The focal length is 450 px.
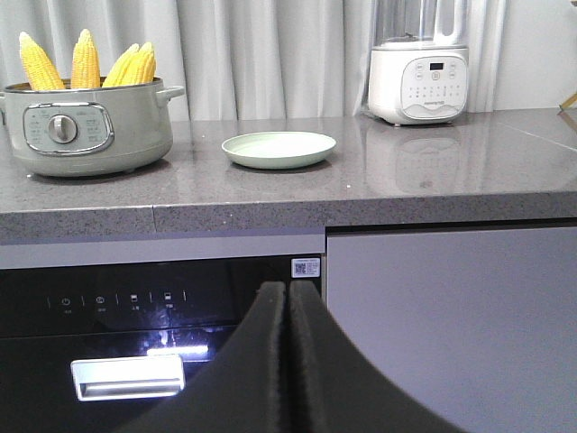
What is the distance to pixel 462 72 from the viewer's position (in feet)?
3.147

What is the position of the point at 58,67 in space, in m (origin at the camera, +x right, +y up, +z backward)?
(-0.579, 0.339, -1.101)

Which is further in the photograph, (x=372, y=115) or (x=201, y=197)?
(x=372, y=115)

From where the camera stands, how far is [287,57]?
3.716 feet

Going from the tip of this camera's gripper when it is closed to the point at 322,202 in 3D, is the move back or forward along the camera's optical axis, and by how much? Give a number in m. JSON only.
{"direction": "forward", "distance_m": 0.464}

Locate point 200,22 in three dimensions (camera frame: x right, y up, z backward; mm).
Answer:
(-227, 450, -1099)

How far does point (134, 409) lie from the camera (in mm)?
702

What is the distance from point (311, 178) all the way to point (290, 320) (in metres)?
0.575

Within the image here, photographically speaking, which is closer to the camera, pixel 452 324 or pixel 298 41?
pixel 452 324

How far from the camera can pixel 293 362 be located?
3.90 inches

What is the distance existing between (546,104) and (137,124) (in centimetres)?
106.1

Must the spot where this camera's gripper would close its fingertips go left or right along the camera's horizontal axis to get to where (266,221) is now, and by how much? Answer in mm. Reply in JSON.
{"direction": "left", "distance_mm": 35}

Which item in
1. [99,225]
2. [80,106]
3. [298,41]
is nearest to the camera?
[99,225]

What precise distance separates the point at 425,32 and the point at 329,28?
0.763ft

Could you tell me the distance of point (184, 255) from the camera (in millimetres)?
614

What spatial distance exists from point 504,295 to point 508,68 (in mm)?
740

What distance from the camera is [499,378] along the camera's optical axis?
2.341ft

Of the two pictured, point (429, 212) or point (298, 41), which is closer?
point (429, 212)

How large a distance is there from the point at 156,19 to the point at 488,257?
0.911 meters

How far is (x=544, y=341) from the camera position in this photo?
0.693m

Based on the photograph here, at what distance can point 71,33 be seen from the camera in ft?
3.559

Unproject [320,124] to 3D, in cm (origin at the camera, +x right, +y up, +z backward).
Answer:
(6.8, 19.5, -108.1)

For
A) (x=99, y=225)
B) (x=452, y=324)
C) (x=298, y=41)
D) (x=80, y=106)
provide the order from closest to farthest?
1. (x=99, y=225)
2. (x=80, y=106)
3. (x=452, y=324)
4. (x=298, y=41)

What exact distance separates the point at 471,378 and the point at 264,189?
445mm

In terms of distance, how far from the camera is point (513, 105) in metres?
1.195

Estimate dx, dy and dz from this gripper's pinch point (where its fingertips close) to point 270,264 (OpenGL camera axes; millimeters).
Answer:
(-32, -56, -507)

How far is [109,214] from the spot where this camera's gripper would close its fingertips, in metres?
0.511
